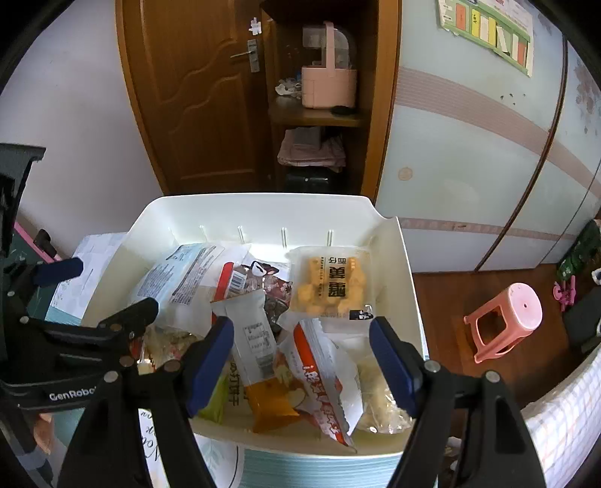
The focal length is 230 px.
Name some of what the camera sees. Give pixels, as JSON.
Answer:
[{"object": "pink stool", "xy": [507, 319]}]

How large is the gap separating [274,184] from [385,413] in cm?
142.5

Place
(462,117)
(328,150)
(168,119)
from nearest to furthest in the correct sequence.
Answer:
1. (462,117)
2. (328,150)
3. (168,119)

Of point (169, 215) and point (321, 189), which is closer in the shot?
point (169, 215)

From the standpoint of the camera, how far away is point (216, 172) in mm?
1329

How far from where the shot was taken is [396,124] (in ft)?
1.69

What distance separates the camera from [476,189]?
0.64 meters

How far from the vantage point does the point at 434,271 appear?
1.04 meters

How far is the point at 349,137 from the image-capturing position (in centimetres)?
77.3

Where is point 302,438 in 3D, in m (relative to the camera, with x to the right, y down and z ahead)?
(0.001, 0.144, 0.142)

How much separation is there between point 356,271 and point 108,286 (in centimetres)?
27.6

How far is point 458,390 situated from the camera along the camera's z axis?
0.06 metres

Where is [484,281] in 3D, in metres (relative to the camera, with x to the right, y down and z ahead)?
(1.061, 0.135, 1.011)

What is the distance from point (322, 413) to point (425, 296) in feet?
3.46

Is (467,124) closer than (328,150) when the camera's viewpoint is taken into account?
Yes

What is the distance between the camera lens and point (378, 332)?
4.04 inches

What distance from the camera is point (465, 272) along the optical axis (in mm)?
1055

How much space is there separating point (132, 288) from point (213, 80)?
1179 mm
